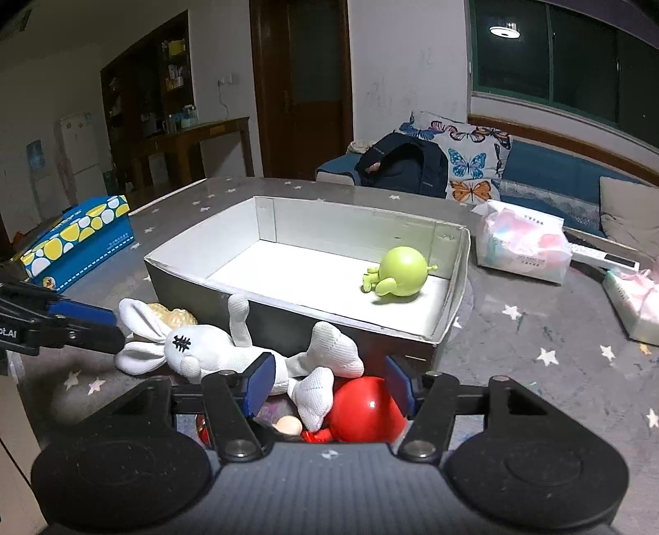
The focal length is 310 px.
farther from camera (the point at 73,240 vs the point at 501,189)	the point at 501,189
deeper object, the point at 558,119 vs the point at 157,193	the point at 157,193
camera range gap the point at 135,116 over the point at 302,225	2.8 m
